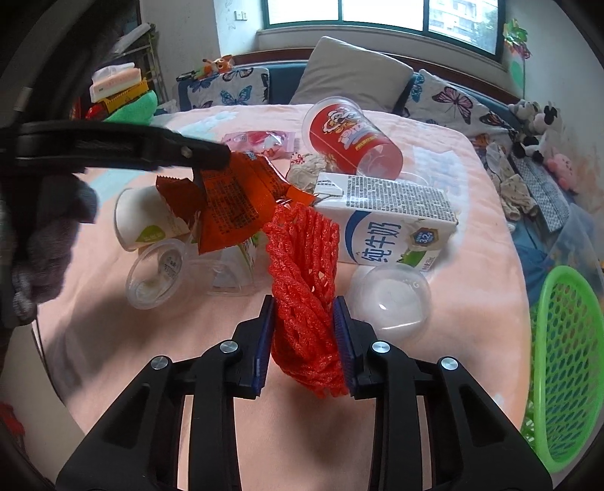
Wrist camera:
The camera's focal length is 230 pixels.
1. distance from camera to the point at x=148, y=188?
194 mm.
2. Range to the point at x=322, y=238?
128 mm.
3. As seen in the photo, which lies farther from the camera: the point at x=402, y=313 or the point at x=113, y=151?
The point at x=402, y=313.
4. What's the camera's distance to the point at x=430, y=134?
384 mm.
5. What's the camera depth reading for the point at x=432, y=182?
275 mm.
